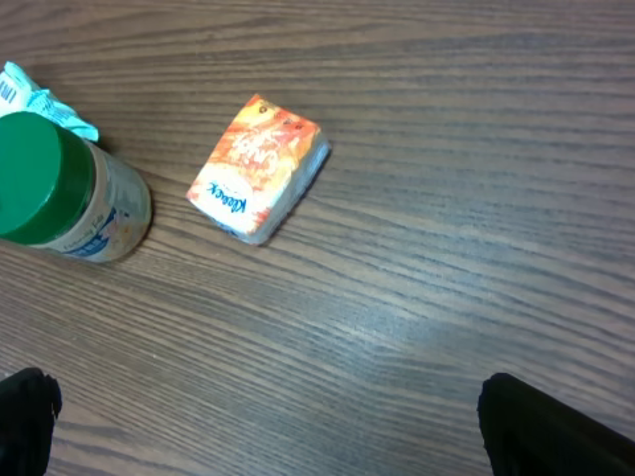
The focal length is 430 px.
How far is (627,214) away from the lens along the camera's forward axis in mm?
224

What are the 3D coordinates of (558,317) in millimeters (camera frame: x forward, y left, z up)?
(219, -116, -39)

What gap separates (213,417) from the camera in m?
0.237

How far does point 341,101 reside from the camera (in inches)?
10.52

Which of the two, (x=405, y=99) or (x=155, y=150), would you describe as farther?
(x=155, y=150)

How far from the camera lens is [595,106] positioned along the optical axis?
0.784 feet

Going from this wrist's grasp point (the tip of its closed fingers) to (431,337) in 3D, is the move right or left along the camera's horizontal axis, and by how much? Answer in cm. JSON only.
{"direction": "right", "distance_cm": 6.7}

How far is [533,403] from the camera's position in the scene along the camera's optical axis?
0.268 ft

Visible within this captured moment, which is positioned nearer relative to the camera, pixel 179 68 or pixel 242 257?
pixel 242 257

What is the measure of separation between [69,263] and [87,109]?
118 millimetres

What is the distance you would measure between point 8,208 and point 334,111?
0.187 meters

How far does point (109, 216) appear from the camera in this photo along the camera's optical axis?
0.228 metres

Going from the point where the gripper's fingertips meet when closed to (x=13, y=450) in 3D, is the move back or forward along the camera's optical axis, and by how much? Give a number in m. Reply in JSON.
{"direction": "back", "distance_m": 0.019}

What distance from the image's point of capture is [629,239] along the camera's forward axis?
221mm

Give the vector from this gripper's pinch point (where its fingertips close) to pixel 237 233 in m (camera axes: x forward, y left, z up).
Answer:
(0.140, 0.035, 0.037)

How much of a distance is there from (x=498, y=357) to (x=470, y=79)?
154 mm

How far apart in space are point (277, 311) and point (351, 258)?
5.2 cm

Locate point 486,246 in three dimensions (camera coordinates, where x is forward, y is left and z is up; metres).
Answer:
(0.232, -0.087, -0.004)

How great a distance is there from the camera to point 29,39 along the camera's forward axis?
1.097 feet

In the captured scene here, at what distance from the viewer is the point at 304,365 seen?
23.5cm

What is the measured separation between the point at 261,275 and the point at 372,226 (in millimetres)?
70

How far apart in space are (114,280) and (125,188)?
0.066 meters

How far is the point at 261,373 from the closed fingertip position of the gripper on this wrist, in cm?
15.1

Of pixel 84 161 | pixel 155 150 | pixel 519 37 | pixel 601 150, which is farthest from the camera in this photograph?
pixel 155 150

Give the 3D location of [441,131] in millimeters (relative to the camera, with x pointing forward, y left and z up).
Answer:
(251, -70, 61)

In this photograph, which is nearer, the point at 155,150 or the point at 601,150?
the point at 601,150

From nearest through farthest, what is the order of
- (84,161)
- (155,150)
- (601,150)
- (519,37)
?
(84,161)
(601,150)
(519,37)
(155,150)
